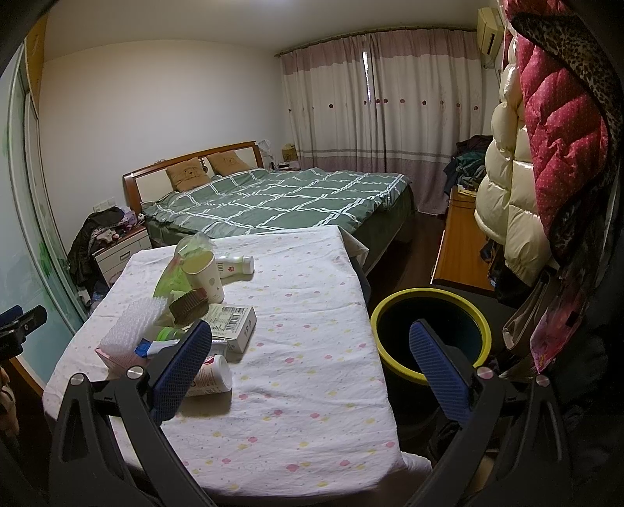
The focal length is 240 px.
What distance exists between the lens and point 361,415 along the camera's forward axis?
0.21m

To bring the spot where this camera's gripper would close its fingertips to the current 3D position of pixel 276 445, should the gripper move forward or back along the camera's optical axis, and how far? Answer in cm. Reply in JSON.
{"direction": "forward", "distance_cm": 5.9}

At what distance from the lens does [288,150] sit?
3.55 meters

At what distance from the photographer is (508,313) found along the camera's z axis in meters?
0.56

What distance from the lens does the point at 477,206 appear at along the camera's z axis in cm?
49.4

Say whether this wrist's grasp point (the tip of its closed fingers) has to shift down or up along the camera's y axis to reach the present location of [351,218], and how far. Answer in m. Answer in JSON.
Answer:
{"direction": "up", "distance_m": 0.220}

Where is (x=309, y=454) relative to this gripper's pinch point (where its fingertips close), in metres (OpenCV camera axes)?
(-0.001, 0.162, 0.049)

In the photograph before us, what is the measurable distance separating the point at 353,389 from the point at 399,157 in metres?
3.05

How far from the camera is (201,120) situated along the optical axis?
2378 millimetres

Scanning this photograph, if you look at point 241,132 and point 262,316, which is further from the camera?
point 241,132

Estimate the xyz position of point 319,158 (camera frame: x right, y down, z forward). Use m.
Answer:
(0.156, -1.420, 3.341)

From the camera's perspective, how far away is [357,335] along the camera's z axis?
32.1cm

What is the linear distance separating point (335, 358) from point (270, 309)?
0.15 m

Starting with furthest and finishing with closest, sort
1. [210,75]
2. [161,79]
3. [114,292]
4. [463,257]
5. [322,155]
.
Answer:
[322,155], [210,75], [161,79], [463,257], [114,292]

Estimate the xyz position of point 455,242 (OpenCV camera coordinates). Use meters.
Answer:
(0.632, -0.054, 0.902)

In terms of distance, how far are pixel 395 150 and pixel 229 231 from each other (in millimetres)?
2431

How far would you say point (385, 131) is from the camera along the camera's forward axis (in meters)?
2.68

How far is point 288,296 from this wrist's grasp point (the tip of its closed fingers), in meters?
0.29

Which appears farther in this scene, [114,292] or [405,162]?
[405,162]

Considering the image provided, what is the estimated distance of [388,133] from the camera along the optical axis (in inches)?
105.02

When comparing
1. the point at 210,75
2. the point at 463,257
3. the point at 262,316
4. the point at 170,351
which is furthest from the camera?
the point at 210,75

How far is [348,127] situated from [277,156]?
122.0cm

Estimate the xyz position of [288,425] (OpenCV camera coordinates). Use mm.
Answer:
(-23, 184, 211)

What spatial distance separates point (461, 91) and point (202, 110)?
3.15 metres

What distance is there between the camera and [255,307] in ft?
1.31

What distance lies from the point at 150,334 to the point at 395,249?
2.15 m

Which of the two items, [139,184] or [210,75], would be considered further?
[210,75]
